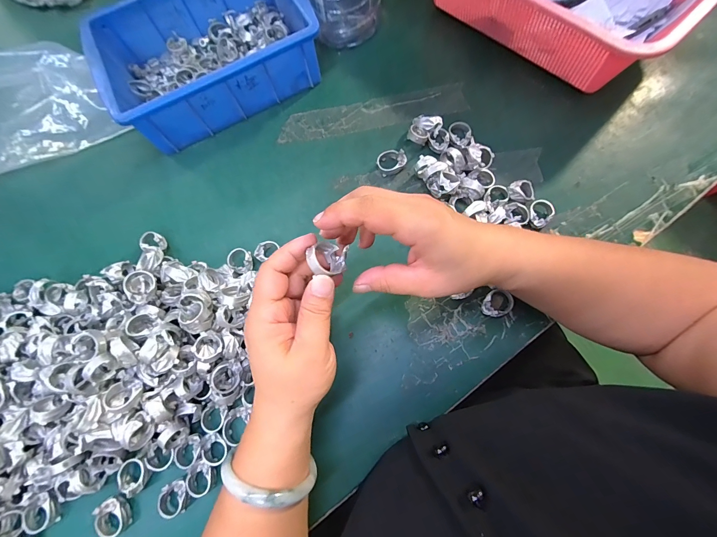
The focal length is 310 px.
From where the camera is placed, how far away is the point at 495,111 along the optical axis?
36.6 cm

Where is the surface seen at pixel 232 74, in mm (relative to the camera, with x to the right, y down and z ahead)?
(-138, -213, 341)

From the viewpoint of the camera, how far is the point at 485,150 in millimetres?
340

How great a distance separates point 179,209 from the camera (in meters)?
0.371

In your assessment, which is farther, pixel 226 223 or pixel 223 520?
pixel 226 223

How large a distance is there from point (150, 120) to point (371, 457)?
411 millimetres

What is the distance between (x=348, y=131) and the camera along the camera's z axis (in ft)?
1.238

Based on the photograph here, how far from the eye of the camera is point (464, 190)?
326 millimetres

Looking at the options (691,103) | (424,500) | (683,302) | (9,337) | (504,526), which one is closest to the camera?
(504,526)

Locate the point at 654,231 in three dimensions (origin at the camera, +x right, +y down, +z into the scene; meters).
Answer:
(0.298, -0.037, 0.313)

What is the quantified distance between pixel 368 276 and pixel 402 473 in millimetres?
141

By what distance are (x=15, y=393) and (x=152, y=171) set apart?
26.2cm

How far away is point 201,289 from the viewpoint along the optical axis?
0.955 ft

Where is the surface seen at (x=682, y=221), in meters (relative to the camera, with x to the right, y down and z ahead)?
(1.226, -0.178, 1.180)

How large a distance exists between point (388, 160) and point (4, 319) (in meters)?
0.438

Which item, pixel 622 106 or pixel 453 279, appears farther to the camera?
pixel 622 106

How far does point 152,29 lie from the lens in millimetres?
400

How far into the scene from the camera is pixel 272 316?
0.671 ft

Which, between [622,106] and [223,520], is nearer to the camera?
[223,520]

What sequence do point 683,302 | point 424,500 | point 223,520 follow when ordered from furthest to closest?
point 683,302 > point 223,520 > point 424,500

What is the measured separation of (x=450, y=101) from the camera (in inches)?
14.92

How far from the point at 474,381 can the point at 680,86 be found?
41.4cm

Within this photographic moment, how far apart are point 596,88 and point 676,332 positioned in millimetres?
274
